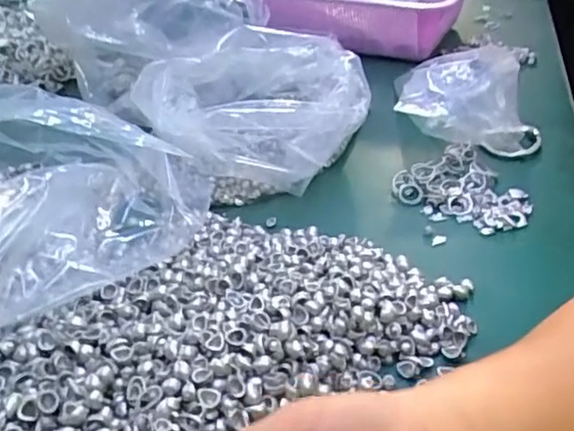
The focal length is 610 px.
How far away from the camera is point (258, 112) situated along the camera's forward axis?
0.501 meters

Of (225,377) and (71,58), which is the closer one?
(225,377)

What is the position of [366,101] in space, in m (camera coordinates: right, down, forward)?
(0.073, -0.104, 0.553)

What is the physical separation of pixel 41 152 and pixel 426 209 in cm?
32.5

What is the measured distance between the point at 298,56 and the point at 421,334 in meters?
0.328

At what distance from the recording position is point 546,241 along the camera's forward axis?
18.49 inches

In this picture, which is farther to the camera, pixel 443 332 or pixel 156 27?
pixel 156 27

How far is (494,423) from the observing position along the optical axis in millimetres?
262

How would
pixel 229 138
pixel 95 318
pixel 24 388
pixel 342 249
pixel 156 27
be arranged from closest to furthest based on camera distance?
pixel 24 388
pixel 95 318
pixel 342 249
pixel 229 138
pixel 156 27

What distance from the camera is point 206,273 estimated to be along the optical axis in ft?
1.367

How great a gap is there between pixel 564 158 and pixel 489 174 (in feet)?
0.289

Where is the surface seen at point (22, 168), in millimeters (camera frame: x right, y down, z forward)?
(-219, -39, 521)

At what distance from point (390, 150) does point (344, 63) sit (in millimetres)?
99

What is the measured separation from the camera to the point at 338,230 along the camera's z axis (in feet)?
1.603

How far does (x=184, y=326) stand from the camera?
369mm

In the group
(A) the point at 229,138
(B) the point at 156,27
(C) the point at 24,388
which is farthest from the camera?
(B) the point at 156,27

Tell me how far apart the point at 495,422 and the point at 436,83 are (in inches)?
14.77

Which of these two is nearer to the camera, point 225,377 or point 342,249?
point 225,377

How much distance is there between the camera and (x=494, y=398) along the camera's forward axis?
10.47 inches

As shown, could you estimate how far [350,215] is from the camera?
1.665ft

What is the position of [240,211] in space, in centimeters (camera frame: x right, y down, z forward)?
(-3.9, -0.4, 53.0)

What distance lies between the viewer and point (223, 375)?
13.30 inches

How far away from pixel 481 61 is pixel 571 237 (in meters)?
0.208
